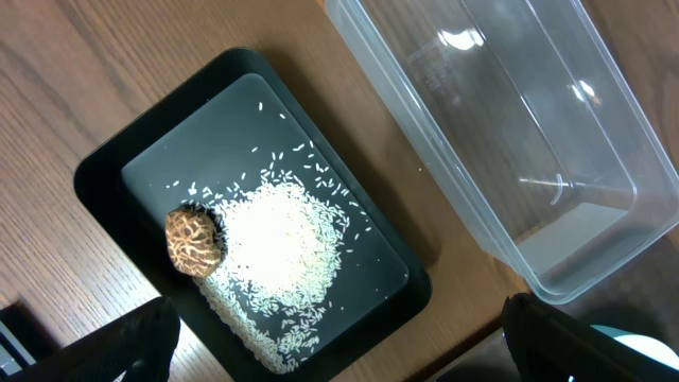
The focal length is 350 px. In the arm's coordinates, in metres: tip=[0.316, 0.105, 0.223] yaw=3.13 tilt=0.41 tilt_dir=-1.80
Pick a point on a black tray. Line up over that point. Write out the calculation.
Black tray: at (128, 173)
Spot straight below the gripper: (317, 214)
Gap right in the image ≈ -0.172 m
Gap up in the image ≈ 0.036 m
Image right, in the arm's axes = (cos(yaw), sin(yaw)) = (cos(3.13), sin(3.13)) = (-1.000, 0.012)
Image up, in the arm's axes = (-sin(yaw), cos(yaw)) = (-0.012, -1.000)
Move = gap right × image right + gap up × image up = -0.172 × (-1.000, 0.012) + 0.036 × (-0.012, -1.000) = (0.172, -0.038) m
New position = tip + move = (0.316, 0.105) + (0.172, -0.038) = (0.488, 0.067) m
Length of the move = √(0.172² + (-0.038)²) = 0.176 m
Lined up to begin with (within 0.02 m)? 0.176 ≥ 0.02, so no
